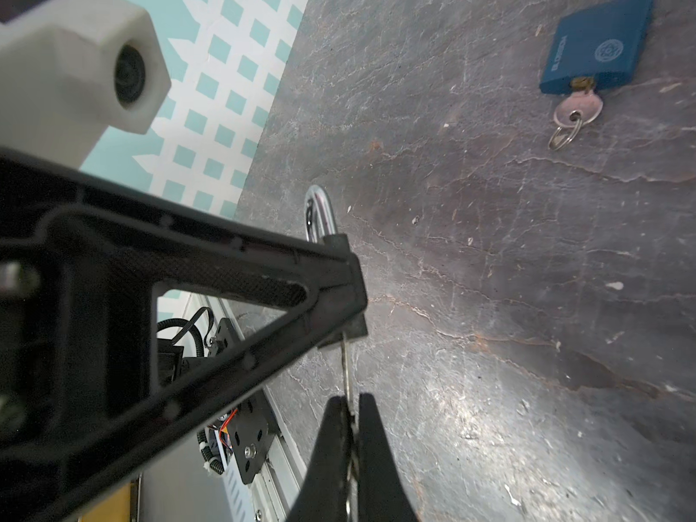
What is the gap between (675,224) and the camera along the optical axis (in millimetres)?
116

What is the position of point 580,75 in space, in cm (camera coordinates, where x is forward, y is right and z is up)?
(13.9, 11.5, 8.6)

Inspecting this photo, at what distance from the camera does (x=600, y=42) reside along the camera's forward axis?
134 millimetres

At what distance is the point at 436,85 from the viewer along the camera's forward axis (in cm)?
22.3

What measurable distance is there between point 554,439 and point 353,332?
0.12 m

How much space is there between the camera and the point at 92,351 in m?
0.06

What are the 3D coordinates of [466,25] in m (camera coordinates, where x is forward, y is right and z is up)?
(0.212, 0.089, 0.166)

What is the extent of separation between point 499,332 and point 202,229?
0.503 ft

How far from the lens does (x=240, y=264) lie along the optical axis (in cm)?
7.2

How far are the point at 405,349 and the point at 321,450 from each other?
138 millimetres

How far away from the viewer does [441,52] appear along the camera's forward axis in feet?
0.74

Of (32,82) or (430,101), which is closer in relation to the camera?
(32,82)

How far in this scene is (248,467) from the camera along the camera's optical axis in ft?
1.00

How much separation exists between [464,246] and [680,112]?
0.11 metres

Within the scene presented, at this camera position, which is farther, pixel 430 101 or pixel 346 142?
pixel 346 142

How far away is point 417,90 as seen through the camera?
238 millimetres

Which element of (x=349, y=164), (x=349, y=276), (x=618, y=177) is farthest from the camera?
(x=349, y=164)

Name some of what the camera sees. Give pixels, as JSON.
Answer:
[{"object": "key", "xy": [344, 360]}]
